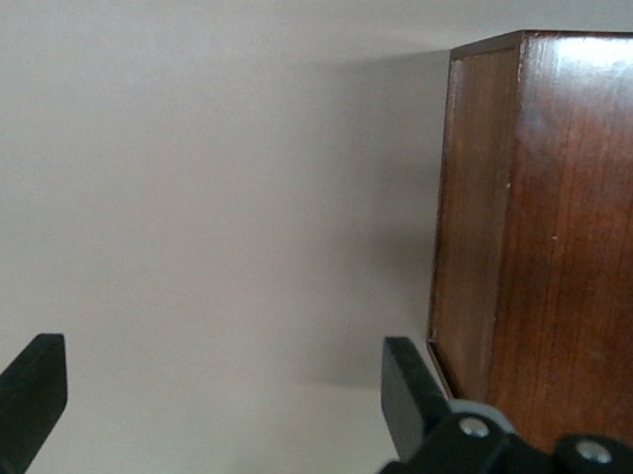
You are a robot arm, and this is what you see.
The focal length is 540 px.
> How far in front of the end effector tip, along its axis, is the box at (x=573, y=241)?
23.4cm.
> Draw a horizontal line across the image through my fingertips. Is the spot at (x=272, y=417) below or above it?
Below.
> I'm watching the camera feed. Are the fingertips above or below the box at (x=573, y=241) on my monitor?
Below.
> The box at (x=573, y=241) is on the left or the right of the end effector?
Right.
